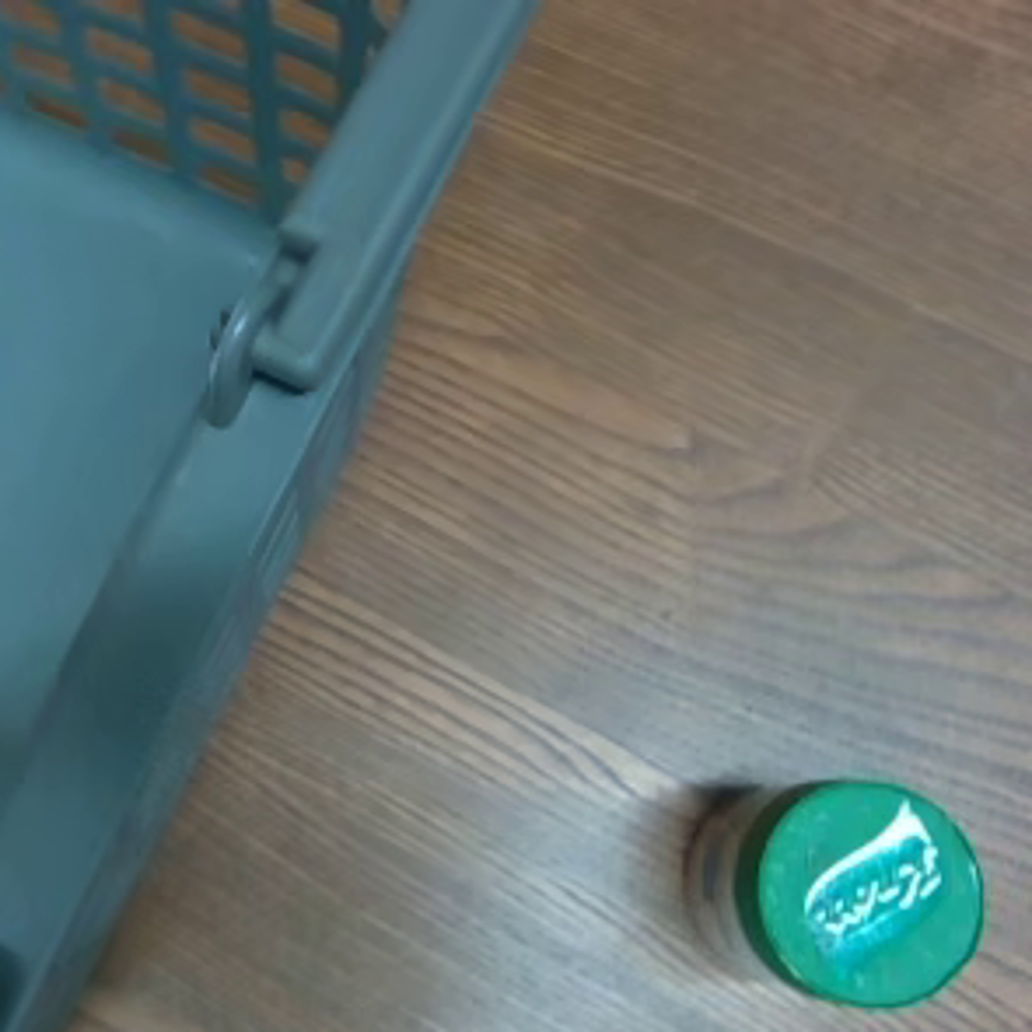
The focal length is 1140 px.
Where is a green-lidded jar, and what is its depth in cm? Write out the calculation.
Location: (830, 862)
Opposite edges: (837, 781), (837, 998)
Size in the image = 998 − 781 = 217 px
Real size ≈ 6.1 cm
Distance = focal length × real size ÷ size in the image = 1140 × 6.1 ÷ 217 = 32.0 cm
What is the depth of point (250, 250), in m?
0.444
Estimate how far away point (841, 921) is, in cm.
32.2
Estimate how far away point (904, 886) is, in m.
0.324
